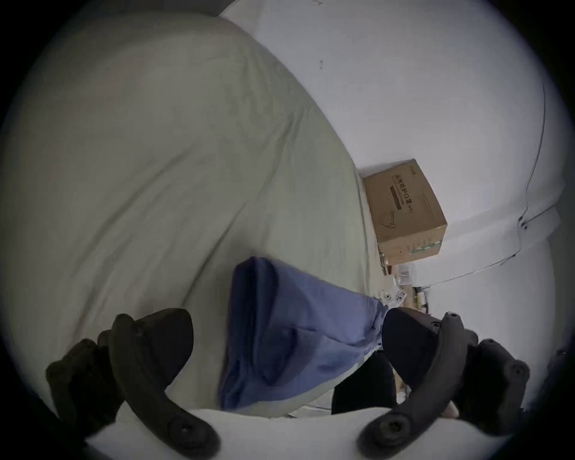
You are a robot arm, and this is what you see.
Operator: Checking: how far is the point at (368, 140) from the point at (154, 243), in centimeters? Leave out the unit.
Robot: 125.9
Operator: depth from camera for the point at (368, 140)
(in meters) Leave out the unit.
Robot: 0.981
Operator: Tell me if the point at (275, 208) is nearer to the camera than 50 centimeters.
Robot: Yes.
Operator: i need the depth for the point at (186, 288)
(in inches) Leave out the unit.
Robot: 5.3
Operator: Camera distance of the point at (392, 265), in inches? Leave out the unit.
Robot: 46.9
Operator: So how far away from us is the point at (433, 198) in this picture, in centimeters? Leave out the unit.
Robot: 83.9
